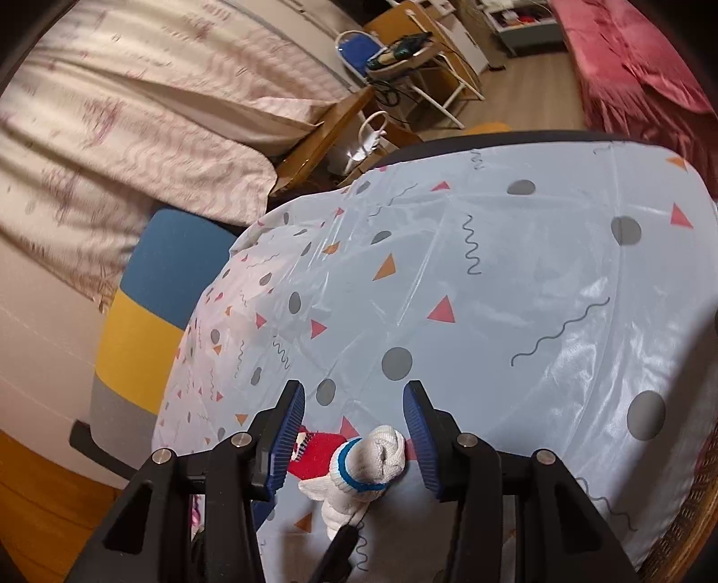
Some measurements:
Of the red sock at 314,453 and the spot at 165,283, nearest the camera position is the red sock at 314,453.
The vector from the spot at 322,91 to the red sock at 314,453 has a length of 51 inches.
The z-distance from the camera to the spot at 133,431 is 30 inches.
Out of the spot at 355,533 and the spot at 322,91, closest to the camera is the spot at 355,533.
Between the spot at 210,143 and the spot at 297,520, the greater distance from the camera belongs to the spot at 210,143.
